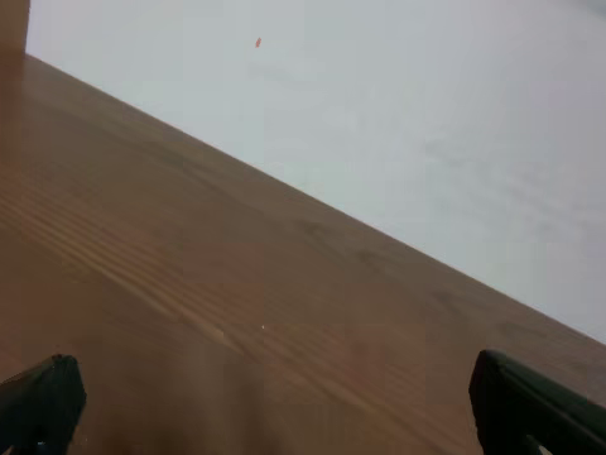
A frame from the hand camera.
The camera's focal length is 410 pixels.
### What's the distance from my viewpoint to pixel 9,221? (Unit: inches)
12.7 inches

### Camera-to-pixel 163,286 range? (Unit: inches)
13.5 inches

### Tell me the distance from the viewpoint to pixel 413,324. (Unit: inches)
18.4 inches

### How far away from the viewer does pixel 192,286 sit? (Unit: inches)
14.1 inches

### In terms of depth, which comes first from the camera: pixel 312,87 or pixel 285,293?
pixel 285,293

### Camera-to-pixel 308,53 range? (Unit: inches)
21.5 inches

